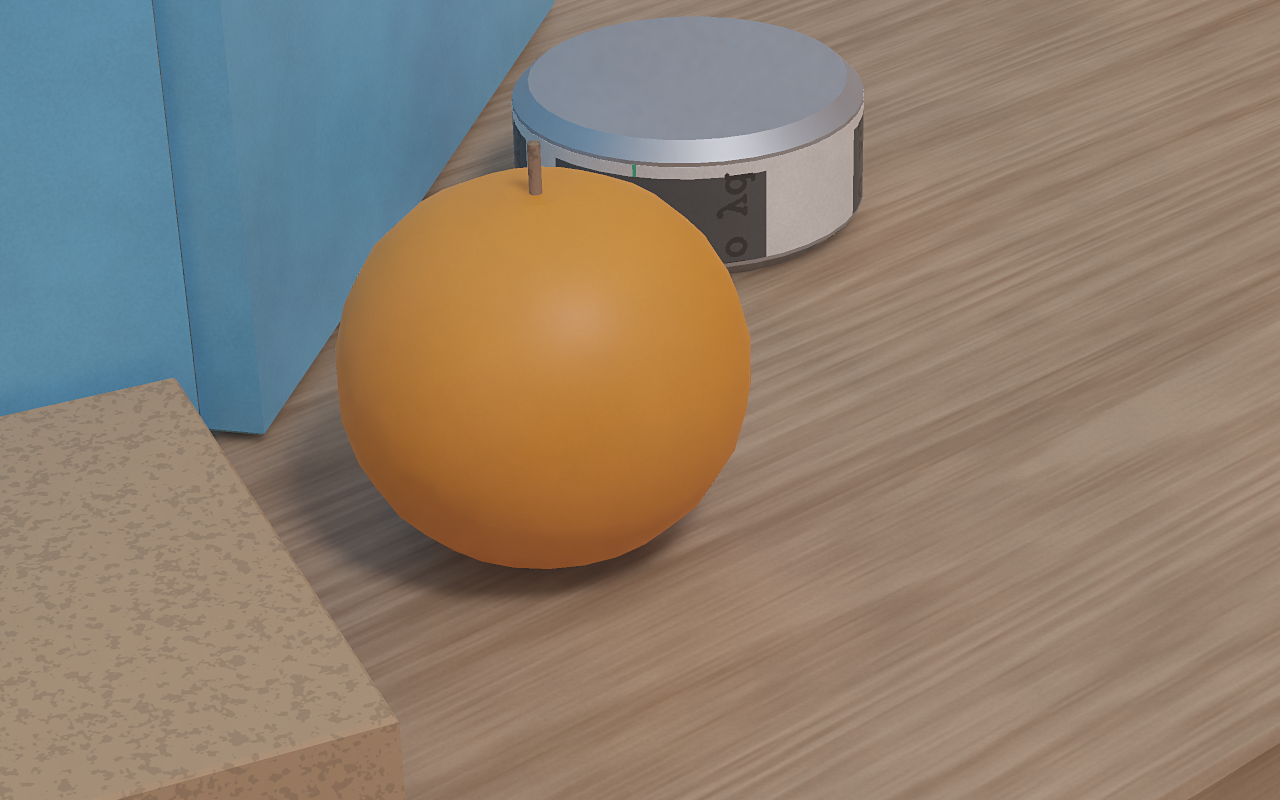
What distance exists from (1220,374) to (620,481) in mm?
164

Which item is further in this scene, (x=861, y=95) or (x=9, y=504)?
(x=861, y=95)

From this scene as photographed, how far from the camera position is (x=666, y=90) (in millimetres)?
669

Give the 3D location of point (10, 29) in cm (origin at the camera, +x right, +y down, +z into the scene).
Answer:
(-12.0, -7.1, 53.6)

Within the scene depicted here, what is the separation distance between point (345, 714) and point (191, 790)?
0.029 meters

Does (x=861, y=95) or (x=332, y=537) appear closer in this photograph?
(x=332, y=537)

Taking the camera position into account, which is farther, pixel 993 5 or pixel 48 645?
pixel 993 5

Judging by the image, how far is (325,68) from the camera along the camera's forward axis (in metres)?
0.613

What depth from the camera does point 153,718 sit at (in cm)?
47.3

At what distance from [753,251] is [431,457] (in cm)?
16.1

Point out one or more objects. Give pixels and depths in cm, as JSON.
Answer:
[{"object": "can", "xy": [707, 127], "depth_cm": 64.9}]

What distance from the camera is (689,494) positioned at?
0.530m

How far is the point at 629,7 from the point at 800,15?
5.0 cm

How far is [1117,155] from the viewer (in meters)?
0.715

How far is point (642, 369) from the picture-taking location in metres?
0.510

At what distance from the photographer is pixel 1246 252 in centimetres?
66.5

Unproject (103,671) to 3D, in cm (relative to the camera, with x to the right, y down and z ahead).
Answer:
(-9.3, 4.7, 48.5)

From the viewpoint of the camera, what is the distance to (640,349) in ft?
1.674
